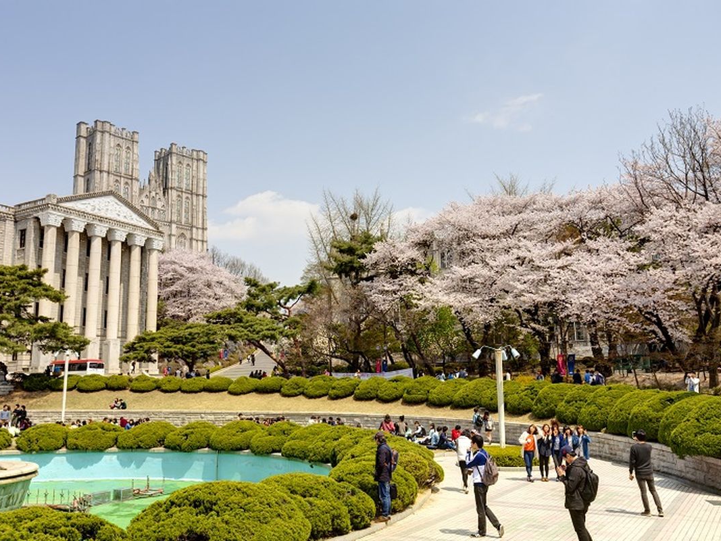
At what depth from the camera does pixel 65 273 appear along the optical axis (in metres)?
58.0

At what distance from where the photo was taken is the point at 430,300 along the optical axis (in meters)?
40.4

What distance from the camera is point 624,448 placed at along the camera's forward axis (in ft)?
62.7

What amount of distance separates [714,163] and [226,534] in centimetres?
3174

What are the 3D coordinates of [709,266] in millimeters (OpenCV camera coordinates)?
(15906, -198, 26785)

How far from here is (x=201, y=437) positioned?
2573 cm

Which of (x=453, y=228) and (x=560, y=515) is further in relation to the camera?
(x=453, y=228)

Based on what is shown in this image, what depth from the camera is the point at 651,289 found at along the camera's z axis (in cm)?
2960

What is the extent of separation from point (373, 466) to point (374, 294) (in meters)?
31.0

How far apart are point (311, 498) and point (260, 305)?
40.4m

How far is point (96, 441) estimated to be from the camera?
2595cm

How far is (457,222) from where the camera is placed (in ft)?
139

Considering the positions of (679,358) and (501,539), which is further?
(679,358)

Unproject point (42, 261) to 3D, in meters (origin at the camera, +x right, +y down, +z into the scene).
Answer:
(-30.45, -0.87, 55.64)

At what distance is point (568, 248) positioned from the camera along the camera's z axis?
38325mm

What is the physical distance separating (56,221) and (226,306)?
24621 mm

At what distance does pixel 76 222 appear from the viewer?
57.5m

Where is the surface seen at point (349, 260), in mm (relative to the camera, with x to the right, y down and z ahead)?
(-829, -743, 44463)

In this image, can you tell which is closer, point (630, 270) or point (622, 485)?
point (622, 485)

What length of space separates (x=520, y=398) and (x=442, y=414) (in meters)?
4.59

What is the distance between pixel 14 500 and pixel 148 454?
40.9 ft

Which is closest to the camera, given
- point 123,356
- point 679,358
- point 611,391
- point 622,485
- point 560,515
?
point 560,515

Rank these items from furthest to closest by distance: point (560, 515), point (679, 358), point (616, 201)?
point (616, 201) → point (679, 358) → point (560, 515)
